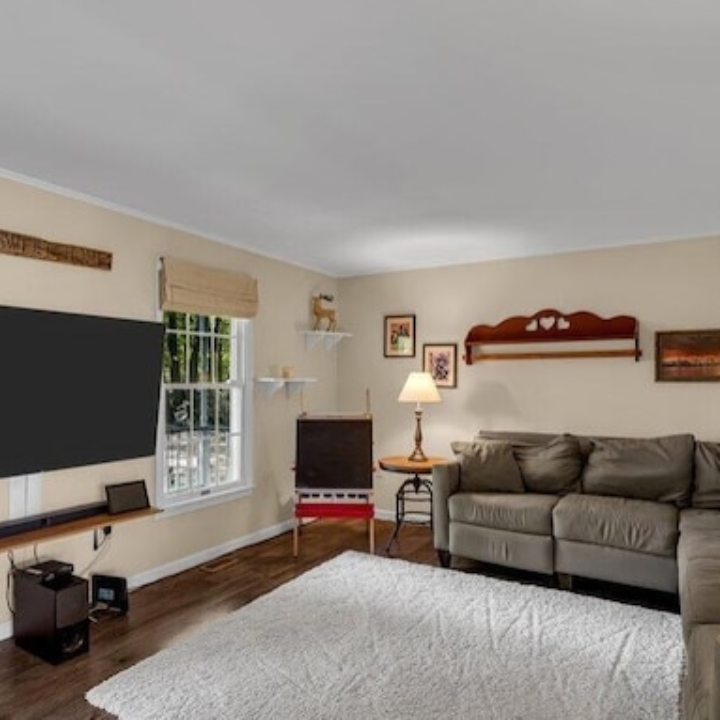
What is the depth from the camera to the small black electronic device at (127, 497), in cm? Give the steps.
Edges: (105, 501), (148, 494)
Actual span across the view ≈ 26.3 cm
Apparent span = √((148 − 105)² + (501 − 494)²) = 44 px
Focal length ≈ 570 px
Distance = focal length × actual span ÷ apparent span = 570 × 26.3 ÷ 44 = 340.7 cm
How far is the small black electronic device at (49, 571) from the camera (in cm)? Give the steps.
Edges: (27, 574), (73, 565)
Actual span across the view ≈ 24.5 cm
Apparent span = √((73 − 27)² + (574 − 565)²) = 47 px
Distance = focal length × actual span ÷ apparent span = 570 × 24.5 ÷ 47 = 297.1 cm
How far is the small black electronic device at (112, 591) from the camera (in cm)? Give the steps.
Edges: (109, 575), (109, 610)
Actual span across the view ≈ 20.3 cm
Apparent span = 610 − 575 = 35 px
Distance = focal length × actual span ÷ apparent span = 570 × 20.3 ÷ 35 = 330.6 cm
